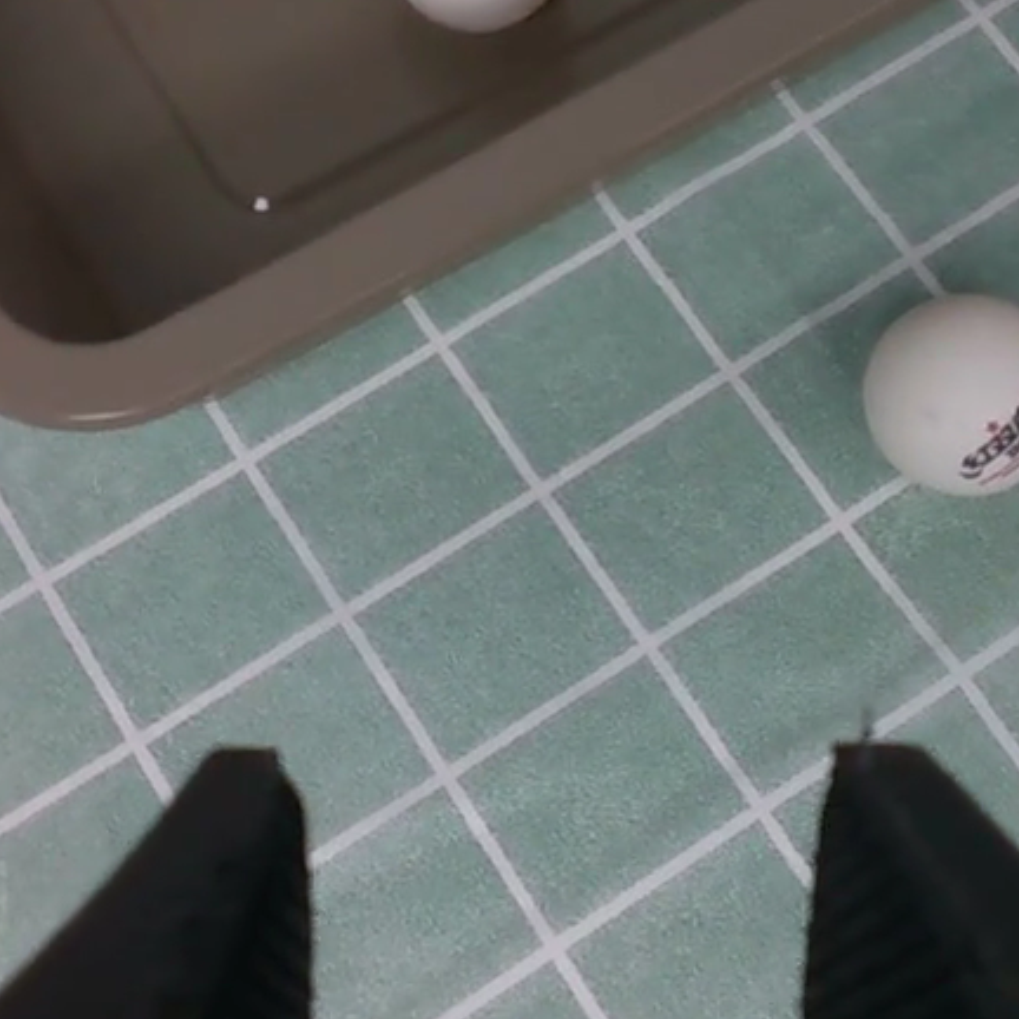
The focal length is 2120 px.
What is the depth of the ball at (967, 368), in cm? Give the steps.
Physical size ≈ 3.9 cm
Edge pixels: (967, 296), (967, 496)
Size in pixels = 496 - 296 = 200 px
Distance = focal length · physical size / size in pixels = 2120 · 3.9 / 200 = 41.3 cm
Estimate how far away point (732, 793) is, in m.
0.416
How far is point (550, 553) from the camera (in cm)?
43.5
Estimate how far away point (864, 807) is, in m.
0.106
